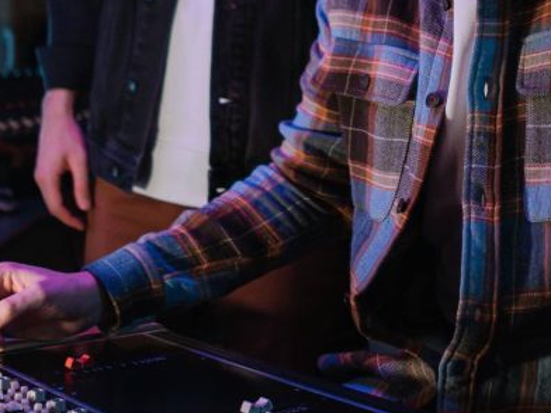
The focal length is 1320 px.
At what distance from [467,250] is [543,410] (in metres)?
0.20

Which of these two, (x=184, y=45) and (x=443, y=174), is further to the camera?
(x=184, y=45)

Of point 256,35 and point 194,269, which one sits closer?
point 194,269

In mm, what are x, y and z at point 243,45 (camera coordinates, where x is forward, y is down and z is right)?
(2282, -280, -55)

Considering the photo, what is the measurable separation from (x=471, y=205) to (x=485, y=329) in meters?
0.14

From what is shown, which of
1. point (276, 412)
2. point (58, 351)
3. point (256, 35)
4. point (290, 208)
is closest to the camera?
point (276, 412)

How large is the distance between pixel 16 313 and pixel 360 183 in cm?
47

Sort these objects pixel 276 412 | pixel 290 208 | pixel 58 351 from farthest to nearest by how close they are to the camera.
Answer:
1. pixel 290 208
2. pixel 58 351
3. pixel 276 412

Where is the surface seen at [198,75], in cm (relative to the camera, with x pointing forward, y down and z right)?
(233, -23, -14)

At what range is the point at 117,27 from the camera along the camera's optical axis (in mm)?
2422

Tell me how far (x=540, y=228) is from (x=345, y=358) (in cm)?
34

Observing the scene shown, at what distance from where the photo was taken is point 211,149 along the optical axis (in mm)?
2315

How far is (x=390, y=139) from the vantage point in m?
1.58

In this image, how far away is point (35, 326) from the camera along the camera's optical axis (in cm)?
142

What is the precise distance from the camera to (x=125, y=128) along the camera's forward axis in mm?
2410

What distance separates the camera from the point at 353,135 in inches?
64.5

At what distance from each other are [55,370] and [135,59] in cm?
116

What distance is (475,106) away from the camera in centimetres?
146

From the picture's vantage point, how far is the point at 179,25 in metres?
2.36

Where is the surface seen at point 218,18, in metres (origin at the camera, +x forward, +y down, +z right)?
(2.30, -0.33, -0.10)

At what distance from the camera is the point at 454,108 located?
1.52m

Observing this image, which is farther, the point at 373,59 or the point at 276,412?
the point at 373,59

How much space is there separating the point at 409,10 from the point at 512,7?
178 mm
